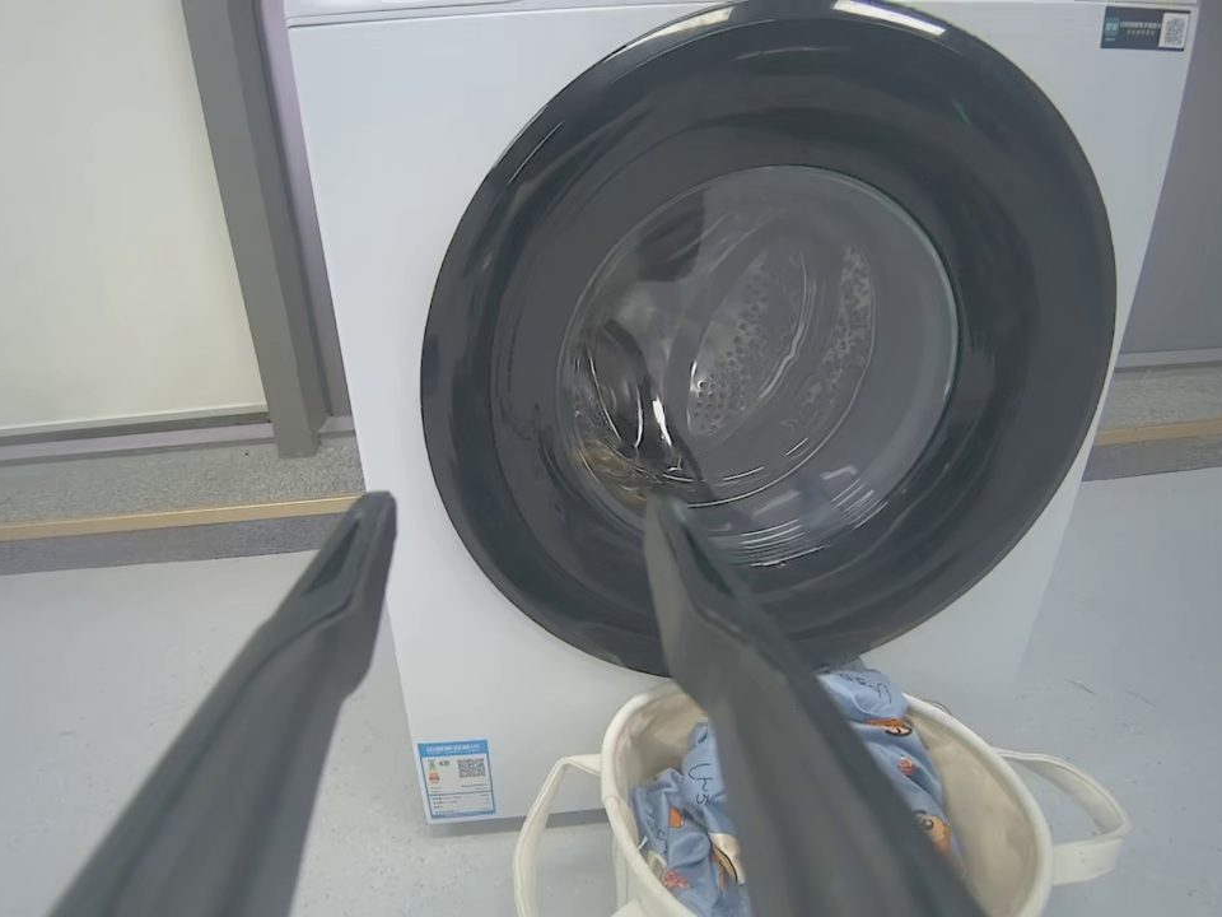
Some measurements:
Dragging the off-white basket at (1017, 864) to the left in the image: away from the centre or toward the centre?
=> Toward the centre.
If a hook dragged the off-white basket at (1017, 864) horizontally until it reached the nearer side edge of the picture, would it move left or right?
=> Right.
